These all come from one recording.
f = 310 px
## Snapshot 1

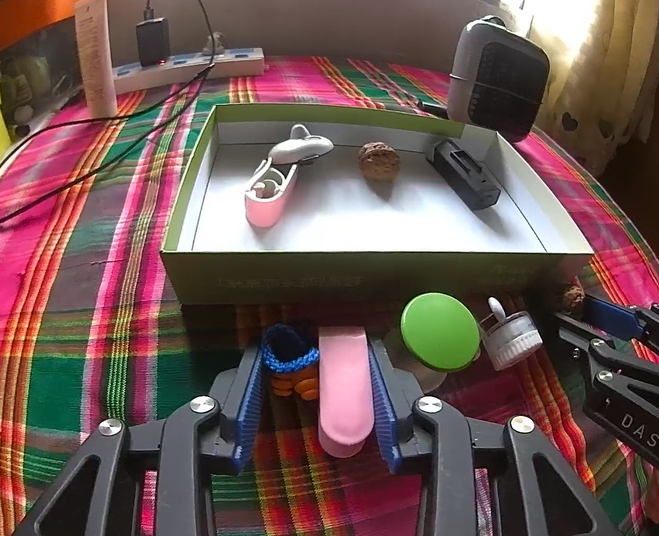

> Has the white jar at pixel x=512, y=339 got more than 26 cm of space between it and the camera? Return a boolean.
false
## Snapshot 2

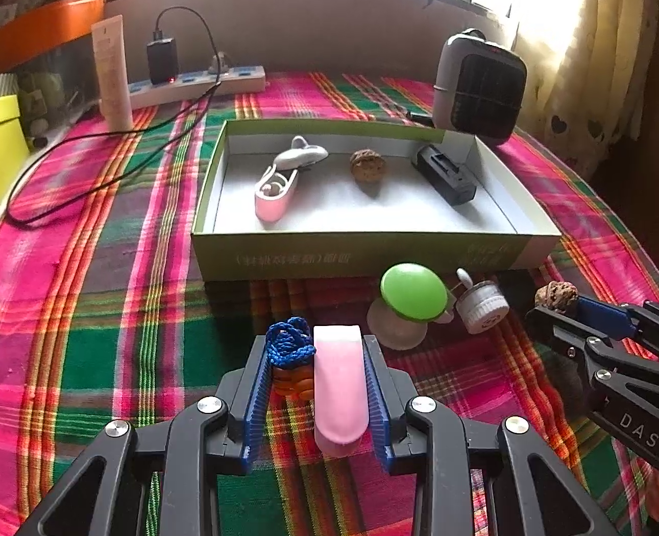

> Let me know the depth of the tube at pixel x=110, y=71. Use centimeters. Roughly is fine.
23 cm
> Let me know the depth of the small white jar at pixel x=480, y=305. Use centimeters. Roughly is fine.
15 cm
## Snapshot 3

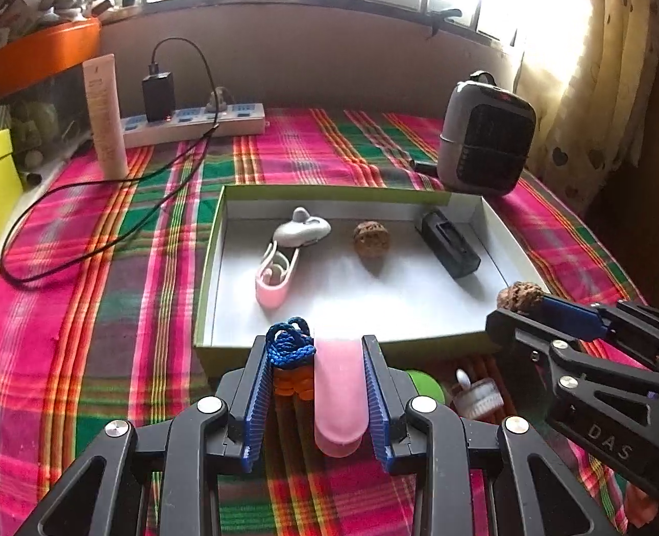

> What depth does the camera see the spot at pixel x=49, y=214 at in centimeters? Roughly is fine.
24 cm
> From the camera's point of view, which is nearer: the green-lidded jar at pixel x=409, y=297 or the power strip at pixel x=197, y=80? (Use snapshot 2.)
the green-lidded jar
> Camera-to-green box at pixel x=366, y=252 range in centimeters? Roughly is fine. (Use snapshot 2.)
16 cm
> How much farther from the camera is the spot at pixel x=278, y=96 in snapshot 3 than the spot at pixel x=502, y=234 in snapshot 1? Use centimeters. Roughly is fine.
34 cm
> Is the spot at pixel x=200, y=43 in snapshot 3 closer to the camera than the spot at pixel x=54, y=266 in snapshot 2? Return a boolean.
false
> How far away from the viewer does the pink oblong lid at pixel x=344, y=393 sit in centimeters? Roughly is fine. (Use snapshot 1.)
10 cm
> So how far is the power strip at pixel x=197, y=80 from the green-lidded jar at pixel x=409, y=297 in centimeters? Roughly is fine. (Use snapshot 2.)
41 cm
